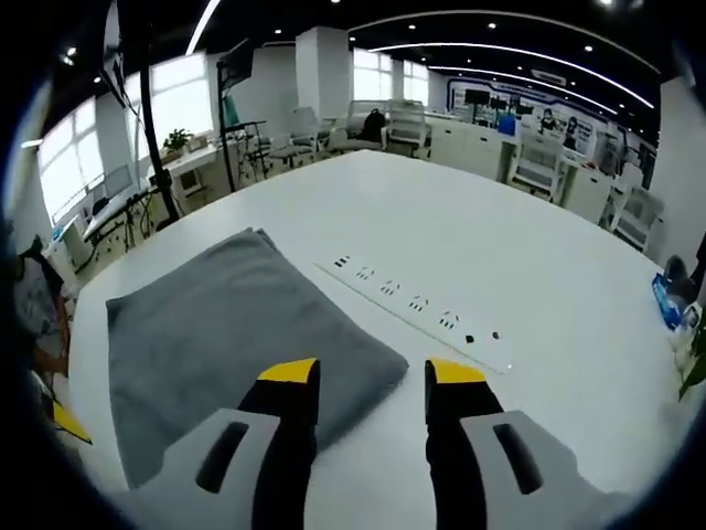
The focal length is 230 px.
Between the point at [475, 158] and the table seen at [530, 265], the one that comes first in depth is the table seen at [530, 265].
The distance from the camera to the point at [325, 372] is 203 mm.
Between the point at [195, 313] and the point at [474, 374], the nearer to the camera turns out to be the point at [474, 374].
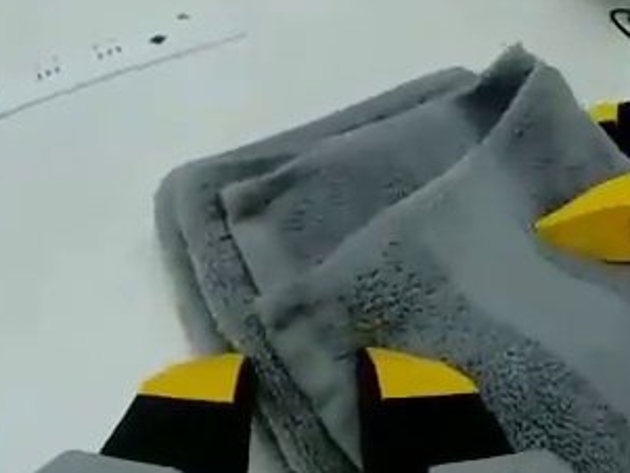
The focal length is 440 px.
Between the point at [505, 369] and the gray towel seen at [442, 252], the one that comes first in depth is the point at [505, 369].
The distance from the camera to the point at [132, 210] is 178 mm.
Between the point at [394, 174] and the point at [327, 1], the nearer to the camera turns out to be the point at [394, 174].
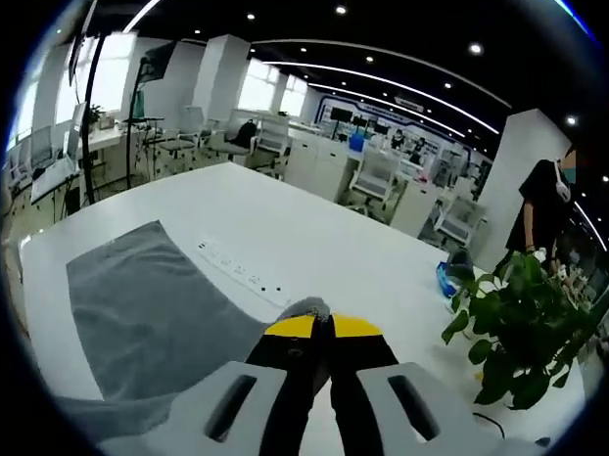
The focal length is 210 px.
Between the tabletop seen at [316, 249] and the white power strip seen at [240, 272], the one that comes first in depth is the white power strip.
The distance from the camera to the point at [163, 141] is 2351 mm.
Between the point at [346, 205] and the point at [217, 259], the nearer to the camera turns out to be the point at [217, 259].
